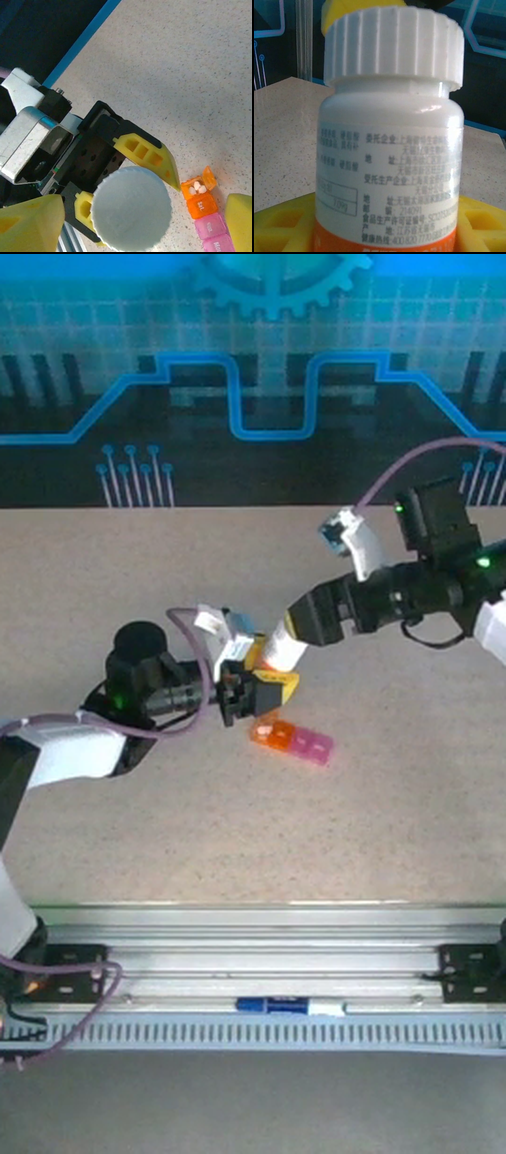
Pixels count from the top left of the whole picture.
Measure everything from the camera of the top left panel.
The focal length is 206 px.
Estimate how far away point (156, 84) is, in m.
0.447
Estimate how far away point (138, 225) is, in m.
0.100
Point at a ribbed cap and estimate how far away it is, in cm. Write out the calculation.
Position in the image: (131, 207)
Opposite edges: (91, 208), (171, 208)
Size in pixels = 171 - 91 = 80 px
True size: about 4.0 cm
Distance from the camera = focal length * true size / size in pixels = 206 * 4.0 / 80 = 10.3 cm
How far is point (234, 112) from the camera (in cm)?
34.5
